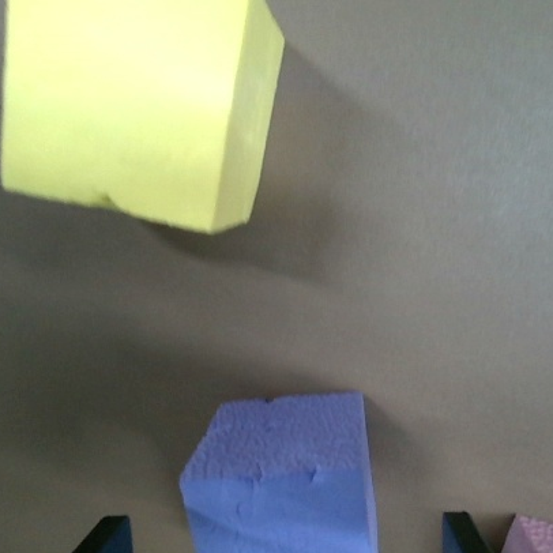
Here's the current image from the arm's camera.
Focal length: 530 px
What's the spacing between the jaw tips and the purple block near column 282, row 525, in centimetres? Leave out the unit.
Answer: 1.3
